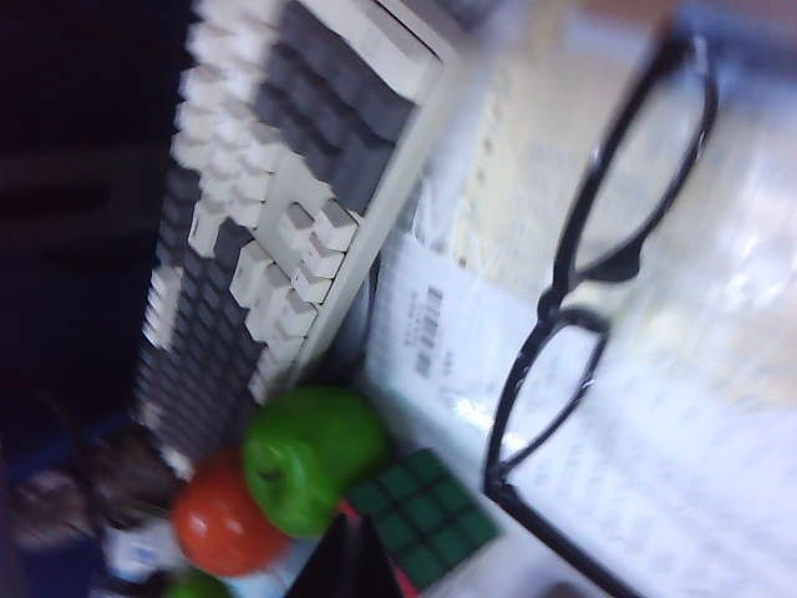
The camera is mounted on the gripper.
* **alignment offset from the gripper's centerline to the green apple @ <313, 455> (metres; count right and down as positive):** [-0.04, 0.13]
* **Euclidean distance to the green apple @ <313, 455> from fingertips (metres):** 0.19
